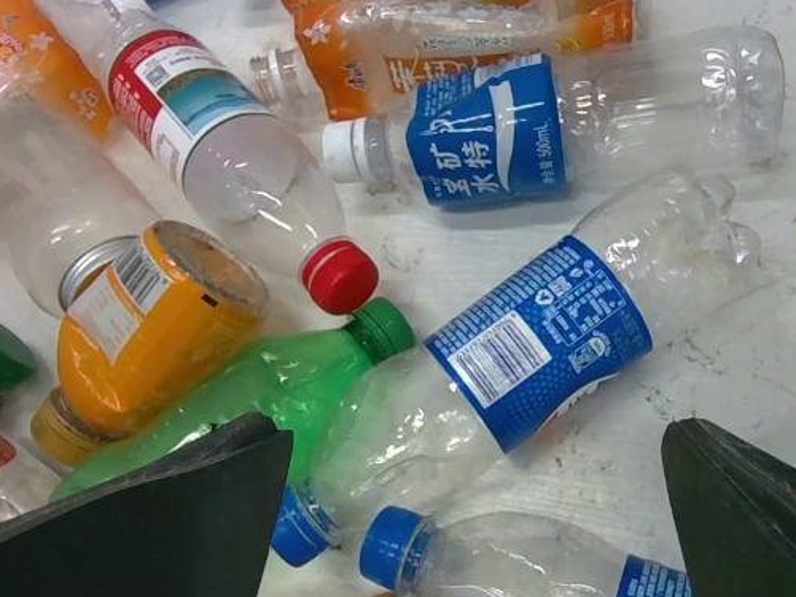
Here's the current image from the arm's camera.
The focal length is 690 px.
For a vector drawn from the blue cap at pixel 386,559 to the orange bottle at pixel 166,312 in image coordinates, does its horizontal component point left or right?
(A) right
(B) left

(B) left

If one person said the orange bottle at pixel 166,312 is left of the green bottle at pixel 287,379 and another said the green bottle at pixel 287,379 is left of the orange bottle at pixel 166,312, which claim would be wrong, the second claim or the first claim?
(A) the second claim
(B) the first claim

(A) the second claim

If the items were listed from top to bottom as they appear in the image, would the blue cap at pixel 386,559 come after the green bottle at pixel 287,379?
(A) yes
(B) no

(A) yes

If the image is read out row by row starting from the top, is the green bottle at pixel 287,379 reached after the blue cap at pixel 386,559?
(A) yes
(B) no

(B) no

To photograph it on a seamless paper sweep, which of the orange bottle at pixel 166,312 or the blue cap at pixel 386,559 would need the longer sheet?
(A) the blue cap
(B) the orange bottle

(B) the orange bottle

